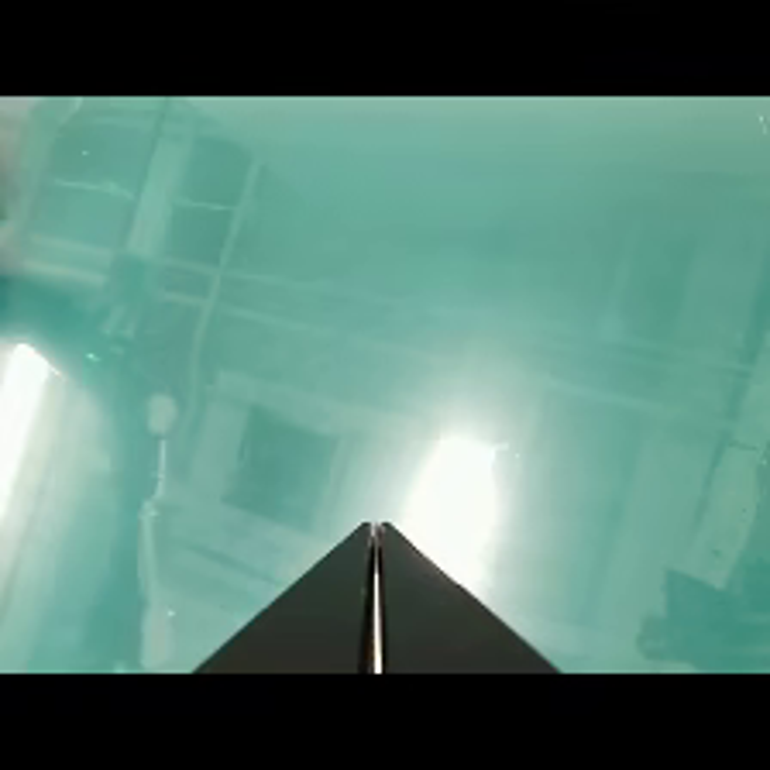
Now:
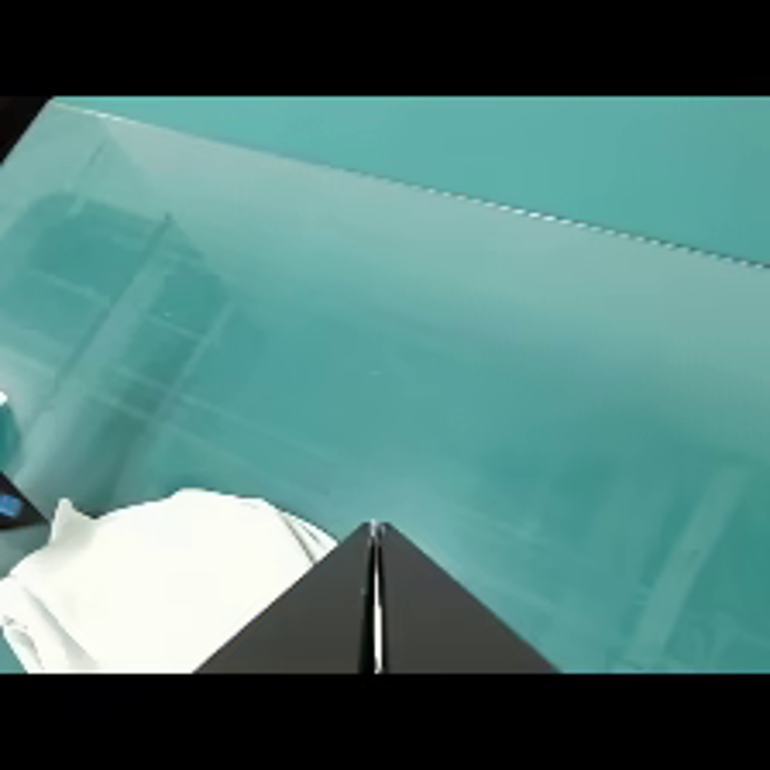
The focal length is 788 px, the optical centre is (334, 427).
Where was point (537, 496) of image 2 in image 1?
[540, 261]
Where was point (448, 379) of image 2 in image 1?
[404, 139]
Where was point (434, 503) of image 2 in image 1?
[412, 301]
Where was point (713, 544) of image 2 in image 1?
out of view
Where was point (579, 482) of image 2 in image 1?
[591, 229]
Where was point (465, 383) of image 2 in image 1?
[426, 138]
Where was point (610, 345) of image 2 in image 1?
out of view
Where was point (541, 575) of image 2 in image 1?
[559, 361]
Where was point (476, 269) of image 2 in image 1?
out of view
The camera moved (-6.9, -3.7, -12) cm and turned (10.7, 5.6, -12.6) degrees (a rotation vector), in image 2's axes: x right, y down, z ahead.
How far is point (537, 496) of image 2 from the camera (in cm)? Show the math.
In image 1: (540, 261)
Lens distortion: small
With the camera's turn undone = (540, 261) rotated by (-10.7, -5.6, 12.6) degrees = (471, 450)
Shift in x = 471 - 537 = -66 px
Pixels from centre = 471 - 334 = 137 px
Depth = (focal length × move right - pixels from centre × move ahead) / shift = (788 × (-6.9) - 137 × (-12)) / (-66) = (-5437.2 - (-1644)) / (-66) = -3793.2 / (-66) = 57.5 cm
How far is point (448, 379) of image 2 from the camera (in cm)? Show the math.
In image 1: (404, 139)
Lens distortion: small
With the camera's turn undone = (404, 139) rotated by (-10.7, -5.6, 12.6) degrees = (368, 310)
Shift in x = 368 - 448 = -80 px
Pixels from centre = 368 - 334 = 34 px
Depth = (focal length × move right - pixels from centre × move ahead) / shift = (788 × (-6.9) - 34 × (-12)) / (-80) = (-5437.2 - (-408)) / (-80) = -5029.2 / (-80) = 62.9 cm
